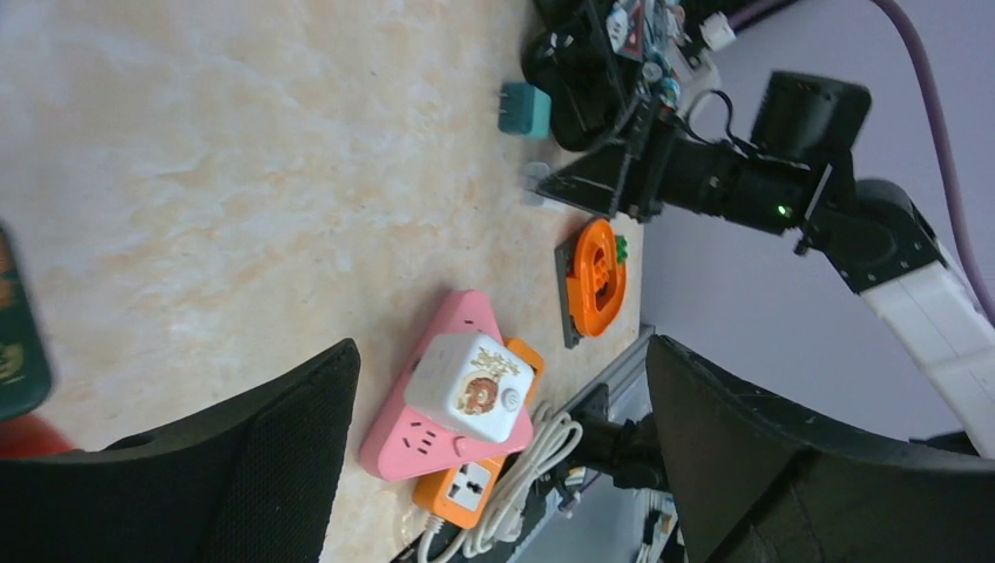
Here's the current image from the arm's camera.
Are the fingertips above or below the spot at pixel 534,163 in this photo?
below
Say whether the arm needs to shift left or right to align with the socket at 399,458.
left
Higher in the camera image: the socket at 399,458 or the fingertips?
the fingertips
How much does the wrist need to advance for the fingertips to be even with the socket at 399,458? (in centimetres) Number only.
4.7
